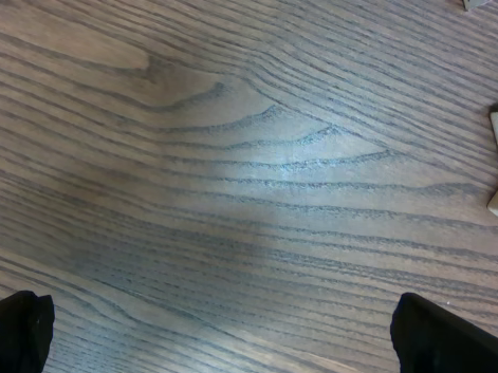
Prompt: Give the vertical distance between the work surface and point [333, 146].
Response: It's 0.0 centimeters up.

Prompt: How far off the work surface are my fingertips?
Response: The tips are 8.9 centimeters up.

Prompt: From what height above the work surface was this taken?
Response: The camera is at 18.0 centimeters.

